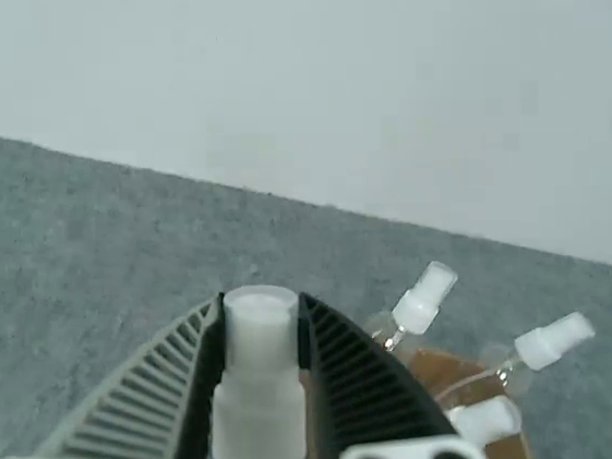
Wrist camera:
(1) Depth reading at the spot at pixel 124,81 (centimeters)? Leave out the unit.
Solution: 42.3
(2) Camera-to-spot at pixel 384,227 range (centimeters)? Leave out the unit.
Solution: 51.3
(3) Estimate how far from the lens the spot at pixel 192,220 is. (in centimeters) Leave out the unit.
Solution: 43.0
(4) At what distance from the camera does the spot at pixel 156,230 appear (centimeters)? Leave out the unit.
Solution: 40.8
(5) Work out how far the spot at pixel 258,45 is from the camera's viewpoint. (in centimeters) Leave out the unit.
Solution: 41.1
